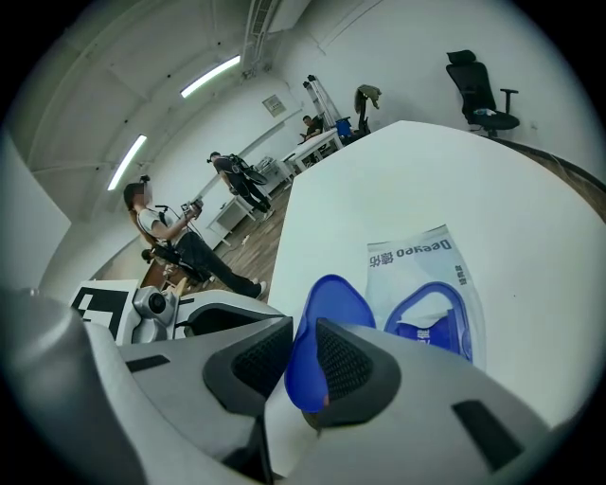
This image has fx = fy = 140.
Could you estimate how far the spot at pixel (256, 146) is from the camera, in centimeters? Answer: The depth is 308 centimeters.
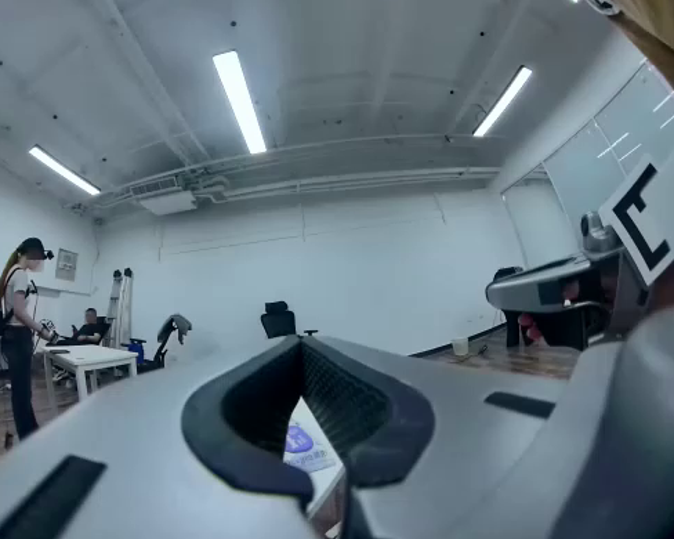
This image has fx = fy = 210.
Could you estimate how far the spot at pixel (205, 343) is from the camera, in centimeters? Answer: The depth is 271 centimeters.
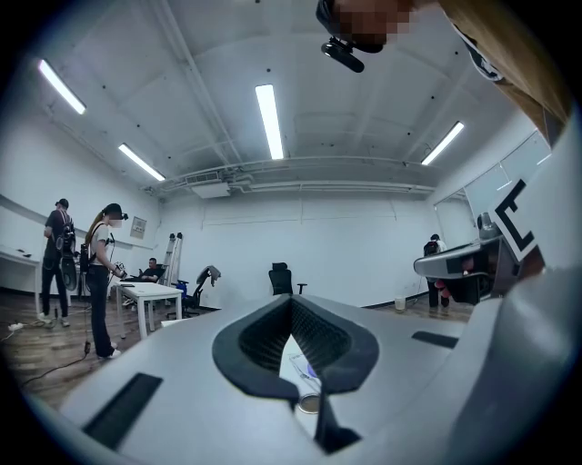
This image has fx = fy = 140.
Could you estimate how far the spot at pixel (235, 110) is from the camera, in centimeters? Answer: The depth is 181 centimeters.
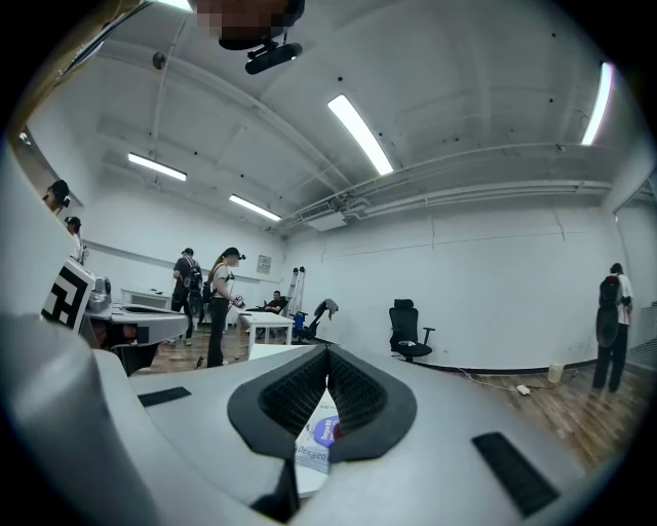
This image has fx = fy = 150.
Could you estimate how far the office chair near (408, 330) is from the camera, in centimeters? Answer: The depth is 225 centimeters.
